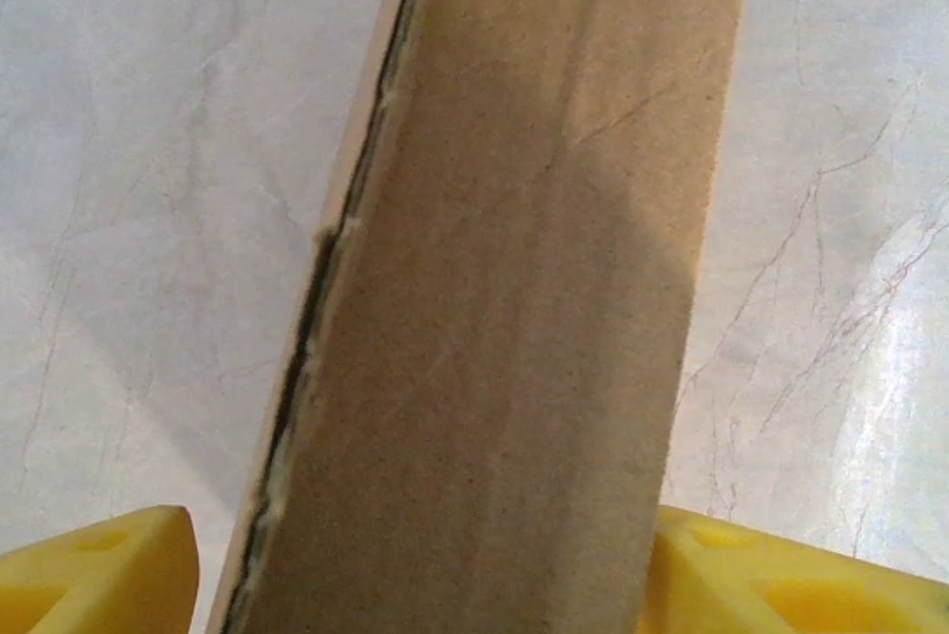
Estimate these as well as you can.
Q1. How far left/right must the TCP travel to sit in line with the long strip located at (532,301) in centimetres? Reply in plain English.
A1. Roughly 1.3 centimeters to the right for the long strip located at (532,301).

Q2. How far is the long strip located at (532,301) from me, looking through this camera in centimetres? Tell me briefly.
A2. Maybe 7.3 centimeters.

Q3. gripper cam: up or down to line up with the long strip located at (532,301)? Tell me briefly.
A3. Up, toward the long strip located at (532,301).

